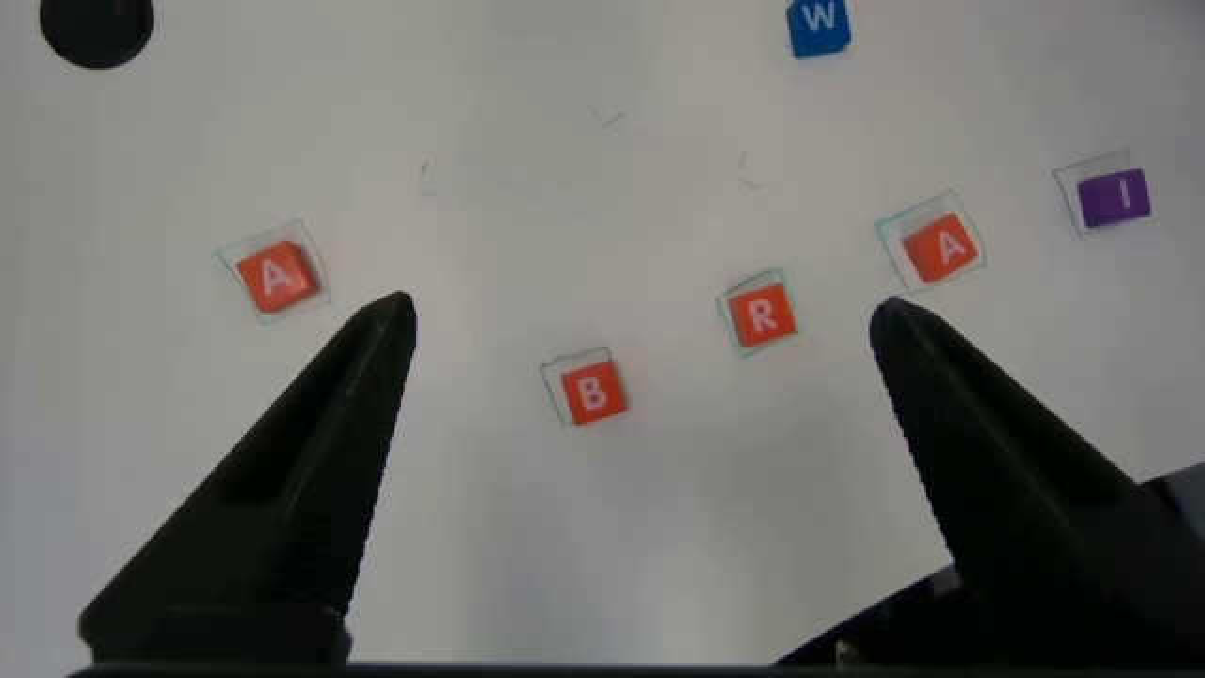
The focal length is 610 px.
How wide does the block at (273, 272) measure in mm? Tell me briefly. 33 millimetres, roughly.
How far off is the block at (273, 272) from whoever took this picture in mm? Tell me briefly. Depth: 321 millimetres.
